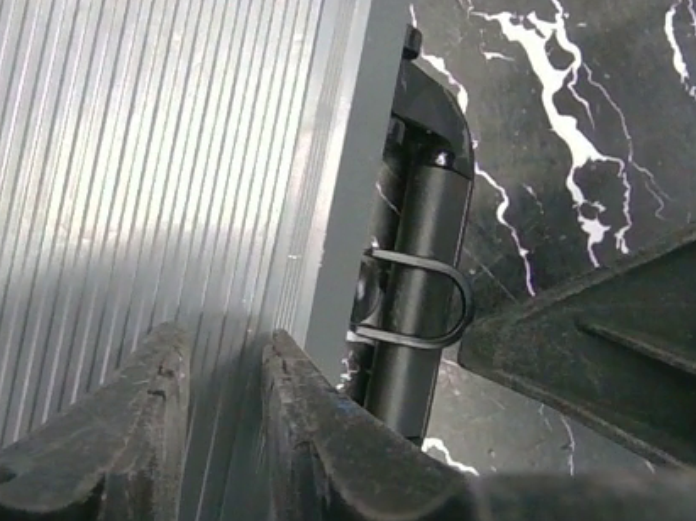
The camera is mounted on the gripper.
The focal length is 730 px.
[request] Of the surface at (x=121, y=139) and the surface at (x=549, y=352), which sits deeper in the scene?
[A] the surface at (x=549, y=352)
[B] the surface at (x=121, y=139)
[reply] A
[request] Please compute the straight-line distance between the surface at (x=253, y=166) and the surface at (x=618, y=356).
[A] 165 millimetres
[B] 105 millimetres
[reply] B
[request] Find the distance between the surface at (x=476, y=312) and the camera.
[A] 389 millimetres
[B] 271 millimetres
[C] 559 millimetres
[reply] B
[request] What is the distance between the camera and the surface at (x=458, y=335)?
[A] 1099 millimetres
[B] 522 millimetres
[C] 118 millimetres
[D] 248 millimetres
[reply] D
